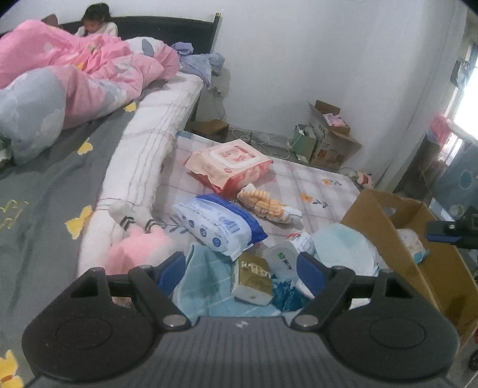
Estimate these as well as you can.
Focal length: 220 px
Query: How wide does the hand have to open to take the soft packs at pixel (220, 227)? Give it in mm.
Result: The soft packs at pixel (220, 227): about 81 millimeters.
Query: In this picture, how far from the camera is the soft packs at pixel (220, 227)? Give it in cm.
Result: About 30.4 centimeters from the camera.
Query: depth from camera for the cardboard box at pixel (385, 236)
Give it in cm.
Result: Its depth is about 33.6 centimeters.
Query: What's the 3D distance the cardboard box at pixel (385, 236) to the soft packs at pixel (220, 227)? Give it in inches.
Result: approx 11.5 inches
